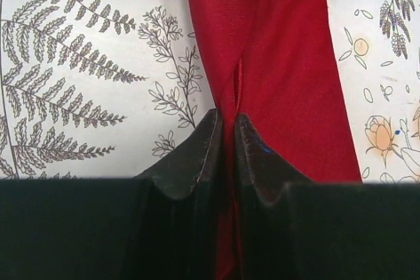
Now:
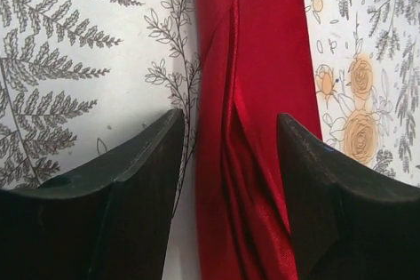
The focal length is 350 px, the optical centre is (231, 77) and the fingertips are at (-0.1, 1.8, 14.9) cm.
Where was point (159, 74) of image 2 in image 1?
[167, 146]
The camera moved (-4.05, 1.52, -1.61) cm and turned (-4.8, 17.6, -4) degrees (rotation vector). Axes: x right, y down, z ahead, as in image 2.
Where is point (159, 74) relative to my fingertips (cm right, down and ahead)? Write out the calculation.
Match in image 1: (167, 146)
Lens distortion: small
Without the rotation = (167, 146) rotated by (4.8, -17.6, 4) degrees = (43, 113)
Shift in x = 43 − 159 = -116 px
Pixels from centre = 43 − 231 = -188 px
Depth = (focal length × move right − pixels from centre × move ahead) ÷ shift = (350 × (-4.05) − (-188) × (-1.61)) ÷ (-116) = (-1417.5 − 302.68) ÷ (-116) = -1720.18 ÷ (-116) = 14.8 cm
Right of the camera = (x − centre x) × depth ÷ focal length = (159 − 231) × 14.8 ÷ 350 = -3.0 cm
Down from the camera = (y − centre y) × depth ÷ focal length = (74 − 77) × 14.8 ÷ 350 = -0.1 cm
Offset = (right, down, depth) − fingertips = (-3.0, -0.1, 14.8) − (-0.1, 1.8, 14.9) = (-2.9, -1.9, -0.1) cm
Would closing now pinch that exact spot? maybe
